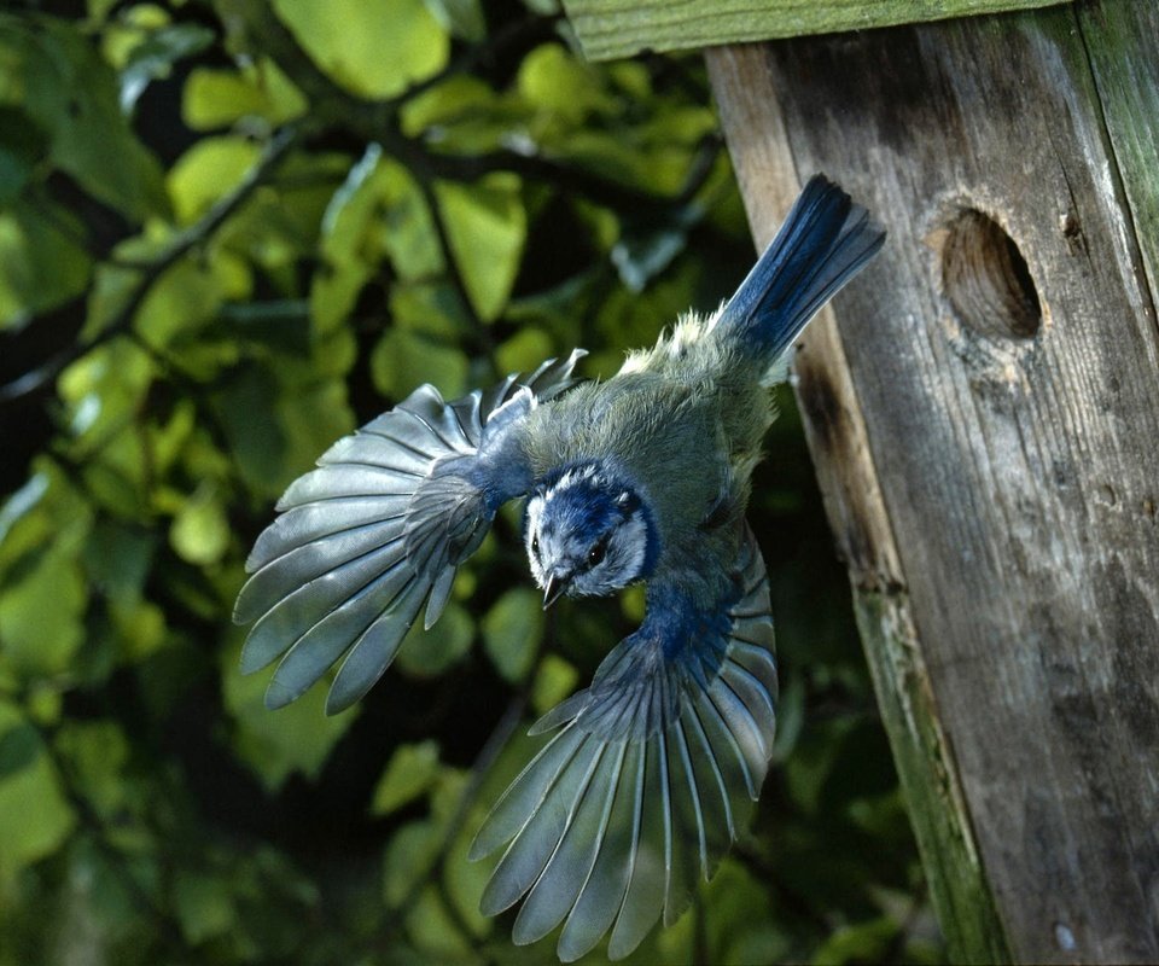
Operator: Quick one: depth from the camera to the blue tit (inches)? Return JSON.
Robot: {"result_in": 13}
